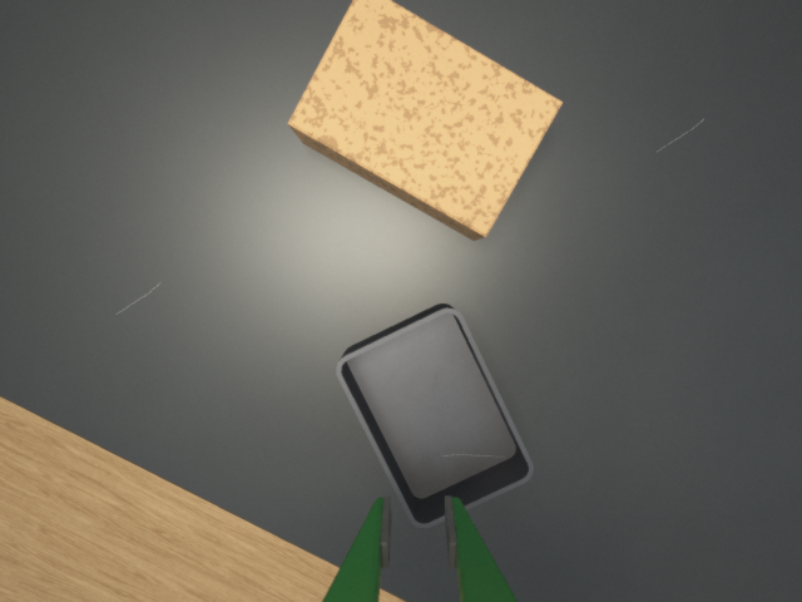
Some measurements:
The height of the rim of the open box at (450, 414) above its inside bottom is 2 centimetres.
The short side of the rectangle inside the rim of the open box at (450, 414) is 4 centimetres.
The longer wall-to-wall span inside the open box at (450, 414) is 7 centimetres.
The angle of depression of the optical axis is 85 degrees.
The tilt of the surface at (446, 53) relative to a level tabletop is 0 degrees.
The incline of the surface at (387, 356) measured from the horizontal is 0 degrees.
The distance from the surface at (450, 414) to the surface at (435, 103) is 11 centimetres.
